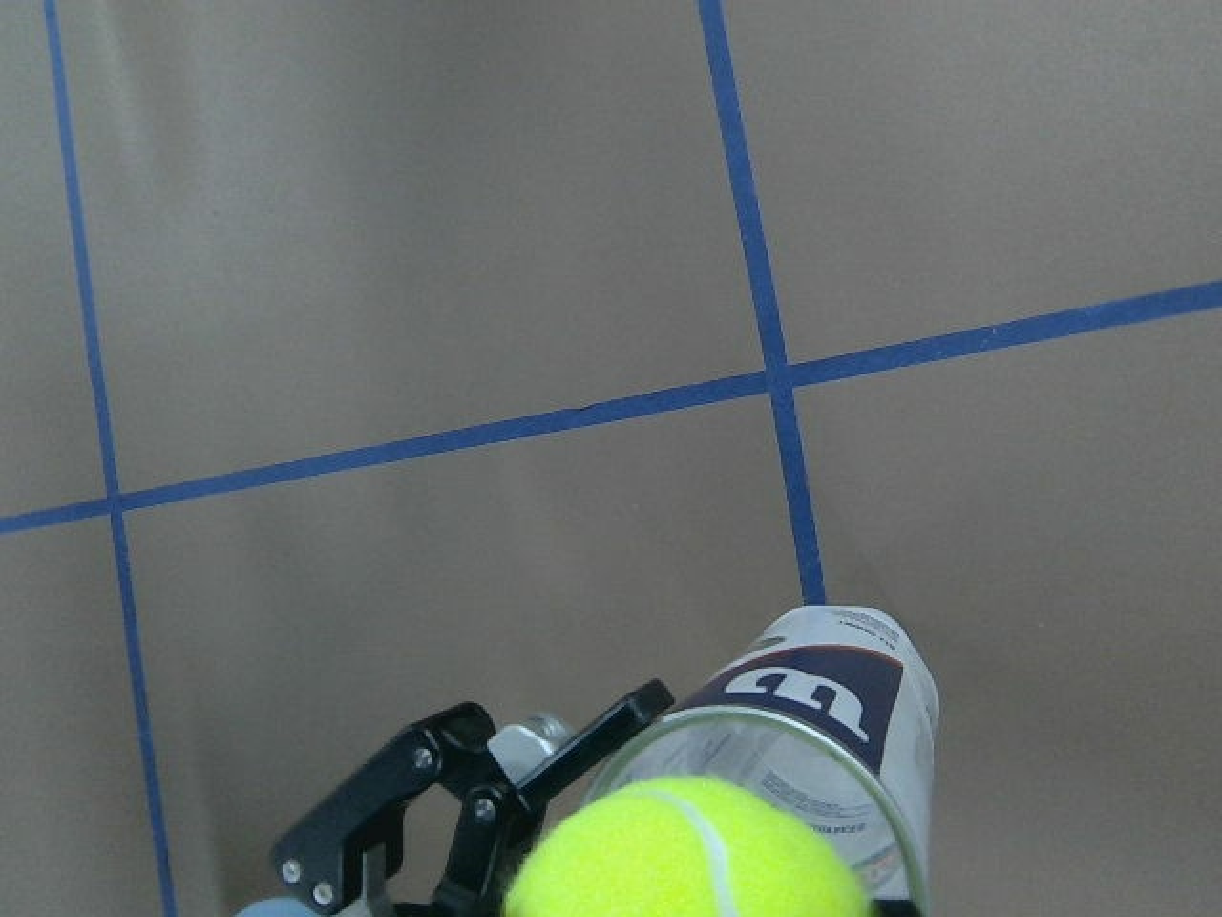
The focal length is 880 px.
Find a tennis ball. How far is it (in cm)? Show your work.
Pixel: (669, 845)
Edge pixels: (539, 847), (831, 847)
Apparent size = 831 − 539 = 292 px
Actual size ≈ 4.9 cm
Depth = focal length × actual size ÷ apparent size = 880 × 4.9 ÷ 292 = 14.8 cm
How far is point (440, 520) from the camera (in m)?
0.452
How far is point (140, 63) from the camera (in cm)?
51.4
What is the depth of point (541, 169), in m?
0.428
